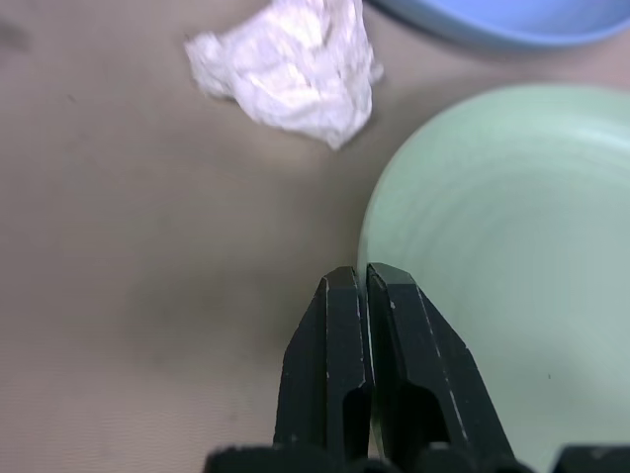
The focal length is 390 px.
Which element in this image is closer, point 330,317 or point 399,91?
point 330,317

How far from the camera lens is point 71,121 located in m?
0.12

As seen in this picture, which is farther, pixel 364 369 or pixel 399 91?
pixel 399 91

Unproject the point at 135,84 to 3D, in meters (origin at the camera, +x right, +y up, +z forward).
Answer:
(-0.061, 0.052, 0.131)

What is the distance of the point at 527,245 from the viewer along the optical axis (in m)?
0.14

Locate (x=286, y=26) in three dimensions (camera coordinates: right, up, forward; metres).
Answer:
(-0.010, 0.071, 0.130)

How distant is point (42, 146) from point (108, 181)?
0.02 meters

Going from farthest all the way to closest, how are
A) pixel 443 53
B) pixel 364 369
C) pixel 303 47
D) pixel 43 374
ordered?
1. pixel 443 53
2. pixel 303 47
3. pixel 43 374
4. pixel 364 369

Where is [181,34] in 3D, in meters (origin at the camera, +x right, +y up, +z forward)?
(-0.048, 0.073, 0.138)

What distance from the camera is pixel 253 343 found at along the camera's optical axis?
0.12m

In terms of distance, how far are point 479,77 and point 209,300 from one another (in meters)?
0.14

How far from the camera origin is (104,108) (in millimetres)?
127

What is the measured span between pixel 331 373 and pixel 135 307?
7.6 centimetres

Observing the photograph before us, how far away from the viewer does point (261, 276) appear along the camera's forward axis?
0.13 metres

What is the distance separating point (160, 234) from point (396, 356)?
0.283ft

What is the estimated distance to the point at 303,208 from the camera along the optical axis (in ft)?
0.45

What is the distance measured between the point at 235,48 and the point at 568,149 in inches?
5.19

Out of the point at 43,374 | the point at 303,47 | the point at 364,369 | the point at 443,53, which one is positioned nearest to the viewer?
the point at 364,369

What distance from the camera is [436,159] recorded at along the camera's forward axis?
5.16 inches

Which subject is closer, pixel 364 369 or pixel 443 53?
pixel 364 369

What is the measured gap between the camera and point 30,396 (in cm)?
10.4

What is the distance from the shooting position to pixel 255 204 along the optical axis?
133 mm

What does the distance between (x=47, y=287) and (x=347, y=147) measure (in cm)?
10.8
